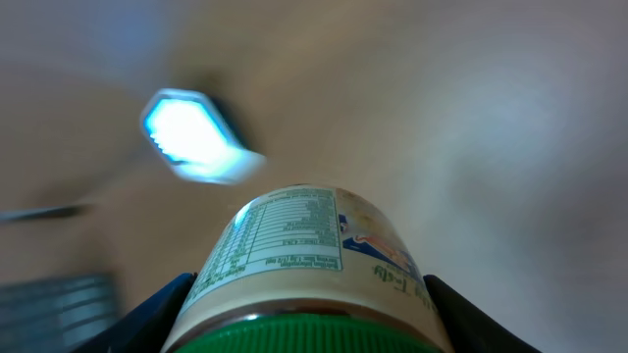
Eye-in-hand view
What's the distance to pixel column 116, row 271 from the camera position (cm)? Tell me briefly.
Looks like 75.6 cm.

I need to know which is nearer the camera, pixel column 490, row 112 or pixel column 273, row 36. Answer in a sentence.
Pixel column 490, row 112 is closest.

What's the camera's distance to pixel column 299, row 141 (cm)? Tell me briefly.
44.3 cm, roughly.

